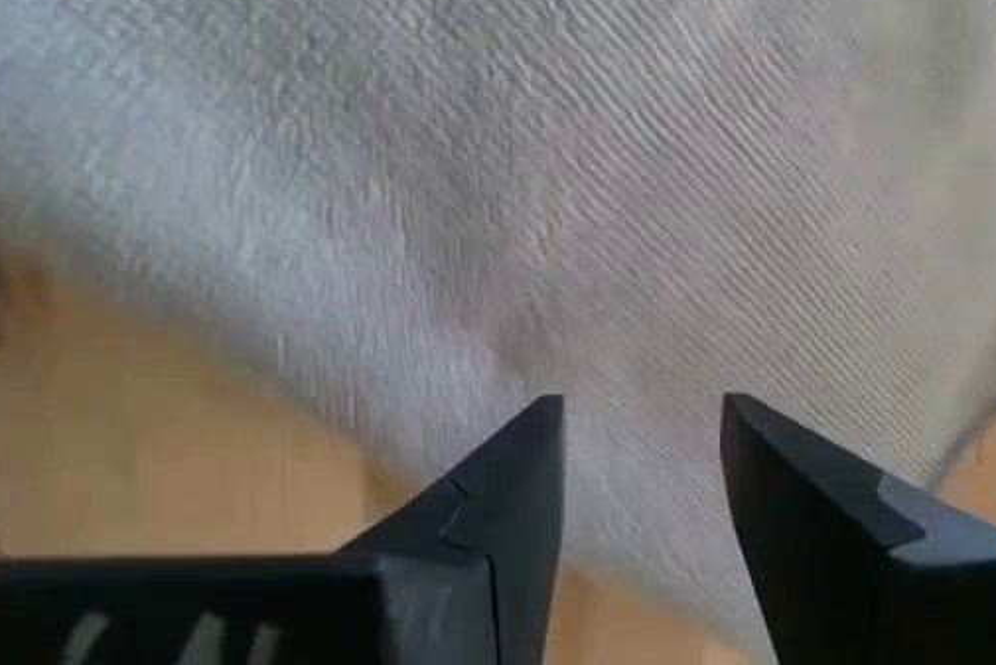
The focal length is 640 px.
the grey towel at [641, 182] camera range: 5.0 inches
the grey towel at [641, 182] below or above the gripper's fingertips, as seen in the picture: Above
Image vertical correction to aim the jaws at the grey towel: Up
